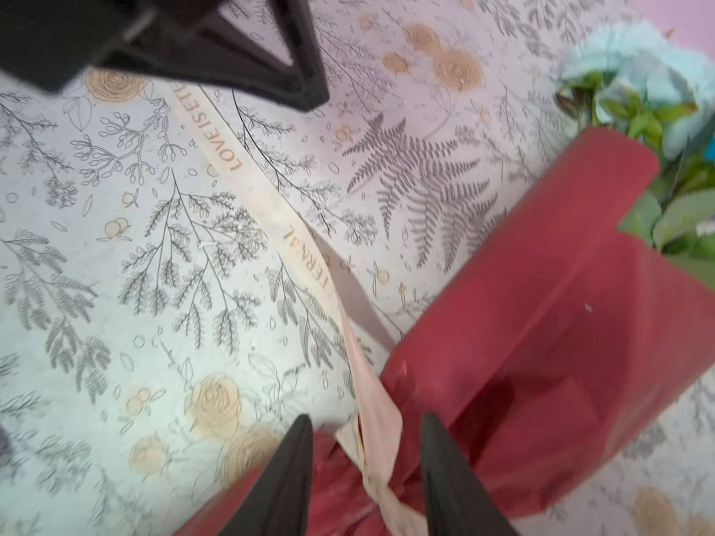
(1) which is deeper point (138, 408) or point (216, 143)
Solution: Between point (138, 408) and point (216, 143), the one lying at greater depth is point (216, 143).
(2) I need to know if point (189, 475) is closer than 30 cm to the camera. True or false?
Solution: true
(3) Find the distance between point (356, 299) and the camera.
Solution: Point (356, 299) is at a depth of 20.0 cm.
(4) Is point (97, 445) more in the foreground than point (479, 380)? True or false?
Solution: false
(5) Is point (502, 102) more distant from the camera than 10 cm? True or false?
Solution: true
